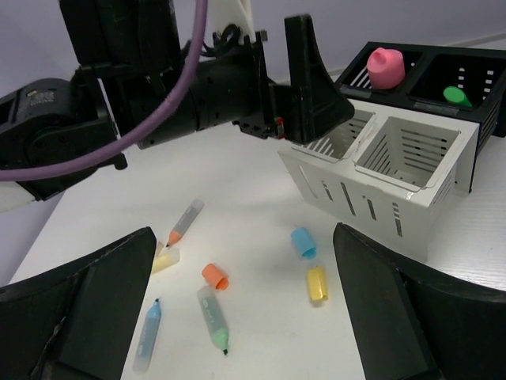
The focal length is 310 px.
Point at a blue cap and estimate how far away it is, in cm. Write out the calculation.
Position in the image: (303, 241)
Opposite edges: (296, 229), (311, 257)
Apparent size = √((311 − 296)² + (257 − 229)²) = 32 px
Actual size ≈ 4.5 cm
Distance = focal length × actual size / apparent size = 310 × 4.5 / 32 = 43.6 cm
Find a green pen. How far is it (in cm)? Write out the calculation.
Position in the image: (213, 316)
Opposite edges: (204, 287), (226, 354)
Apparent size = √((226 − 204)² + (354 − 287)²) = 71 px
Actual size ≈ 10.3 cm
Distance = focal length × actual size / apparent size = 310 × 10.3 / 71 = 45.0 cm
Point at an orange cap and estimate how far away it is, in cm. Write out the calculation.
Position in the image: (217, 279)
Opposite edges: (205, 268), (226, 288)
Apparent size = √((226 − 205)² + (288 − 268)²) = 29 px
Actual size ≈ 4.5 cm
Distance = focal length × actual size / apparent size = 310 × 4.5 / 29 = 48.1 cm
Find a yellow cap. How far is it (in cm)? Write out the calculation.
Position in the image: (317, 281)
Opposite edges: (314, 268), (320, 301)
Apparent size = √((320 − 314)² + (301 − 268)²) = 34 px
Actual size ≈ 4.3 cm
Distance = focal length × actual size / apparent size = 310 × 4.3 / 34 = 39.2 cm
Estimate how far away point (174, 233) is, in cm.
56.0
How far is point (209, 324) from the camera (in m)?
0.44
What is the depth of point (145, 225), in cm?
62.1
